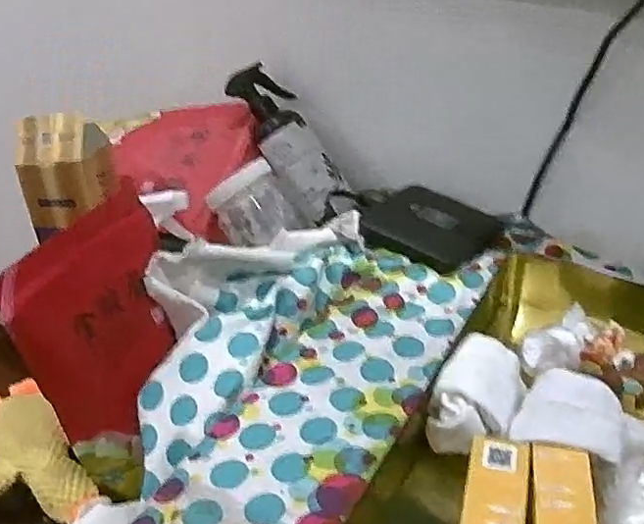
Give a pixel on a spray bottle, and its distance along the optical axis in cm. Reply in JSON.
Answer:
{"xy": [283, 152], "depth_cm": 60.4}

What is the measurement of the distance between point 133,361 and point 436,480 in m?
0.273

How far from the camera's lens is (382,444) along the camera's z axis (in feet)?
1.176

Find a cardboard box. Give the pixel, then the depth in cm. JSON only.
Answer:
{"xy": [58, 172], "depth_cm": 51.8}

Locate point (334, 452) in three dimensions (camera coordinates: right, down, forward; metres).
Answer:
(0.007, 0.117, 0.356)

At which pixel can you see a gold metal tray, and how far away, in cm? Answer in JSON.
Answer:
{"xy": [587, 289], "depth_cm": 43.4}

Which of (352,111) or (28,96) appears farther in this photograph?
(28,96)

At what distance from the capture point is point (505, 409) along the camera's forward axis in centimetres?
31.1

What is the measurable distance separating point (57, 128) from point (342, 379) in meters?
0.345

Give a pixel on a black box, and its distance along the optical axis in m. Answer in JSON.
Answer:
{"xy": [425, 221], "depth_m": 0.554}

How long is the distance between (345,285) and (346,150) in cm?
19.1

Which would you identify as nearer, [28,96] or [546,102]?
[546,102]

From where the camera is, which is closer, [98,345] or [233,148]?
[98,345]

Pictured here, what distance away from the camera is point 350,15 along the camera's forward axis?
573 millimetres

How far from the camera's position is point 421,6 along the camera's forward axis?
53.2 centimetres

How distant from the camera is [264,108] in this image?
0.612 metres

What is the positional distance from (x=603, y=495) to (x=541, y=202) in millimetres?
342

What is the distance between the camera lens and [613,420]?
282 millimetres

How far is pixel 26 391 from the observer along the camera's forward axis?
22.23 inches

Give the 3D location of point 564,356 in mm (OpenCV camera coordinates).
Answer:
(152, 55, 353)

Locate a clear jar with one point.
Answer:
[249,206]

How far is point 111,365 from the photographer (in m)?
0.457

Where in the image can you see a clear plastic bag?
(641, 510)
